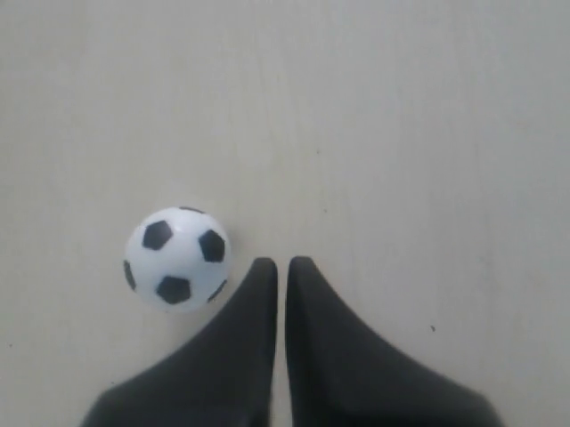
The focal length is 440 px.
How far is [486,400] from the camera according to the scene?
141mm

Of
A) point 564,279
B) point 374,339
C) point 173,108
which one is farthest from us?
point 173,108

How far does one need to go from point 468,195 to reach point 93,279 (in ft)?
0.498

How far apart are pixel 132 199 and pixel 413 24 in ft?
0.409

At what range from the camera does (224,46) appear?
0.165 metres

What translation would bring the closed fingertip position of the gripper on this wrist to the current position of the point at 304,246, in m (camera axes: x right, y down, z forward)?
(0.006, -0.013, 0.039)

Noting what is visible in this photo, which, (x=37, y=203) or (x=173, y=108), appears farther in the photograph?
(x=37, y=203)

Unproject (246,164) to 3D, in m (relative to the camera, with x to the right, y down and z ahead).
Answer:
(-0.014, -0.011, 0.164)

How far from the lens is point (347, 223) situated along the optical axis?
153 millimetres

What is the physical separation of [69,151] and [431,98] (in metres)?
0.148

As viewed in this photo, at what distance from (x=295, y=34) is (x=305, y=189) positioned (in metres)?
0.056

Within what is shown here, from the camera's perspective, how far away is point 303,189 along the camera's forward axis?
0.517ft

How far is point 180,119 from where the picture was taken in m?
0.172

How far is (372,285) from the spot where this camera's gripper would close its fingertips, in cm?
4.3

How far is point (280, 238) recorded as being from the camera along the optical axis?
16.1 centimetres

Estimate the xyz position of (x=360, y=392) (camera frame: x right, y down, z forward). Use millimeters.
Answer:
(10, 25, 56)

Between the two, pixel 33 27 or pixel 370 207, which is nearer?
pixel 370 207

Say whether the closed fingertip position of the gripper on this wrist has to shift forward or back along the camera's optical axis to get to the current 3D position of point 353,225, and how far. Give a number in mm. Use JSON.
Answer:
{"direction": "forward", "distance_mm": 33}

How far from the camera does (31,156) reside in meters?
0.196

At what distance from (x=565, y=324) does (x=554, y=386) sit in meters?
0.020

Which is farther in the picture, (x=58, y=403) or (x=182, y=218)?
(x=58, y=403)

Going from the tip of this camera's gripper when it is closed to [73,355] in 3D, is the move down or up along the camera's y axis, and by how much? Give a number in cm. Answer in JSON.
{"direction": "down", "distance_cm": 3.8}

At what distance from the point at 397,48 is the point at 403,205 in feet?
0.171

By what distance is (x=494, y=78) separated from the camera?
13.8 cm

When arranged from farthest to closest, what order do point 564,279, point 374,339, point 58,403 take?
1. point 58,403
2. point 564,279
3. point 374,339

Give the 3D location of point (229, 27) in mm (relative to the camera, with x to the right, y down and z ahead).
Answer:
(-20, -62, 165)

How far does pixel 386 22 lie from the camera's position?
0.147 meters
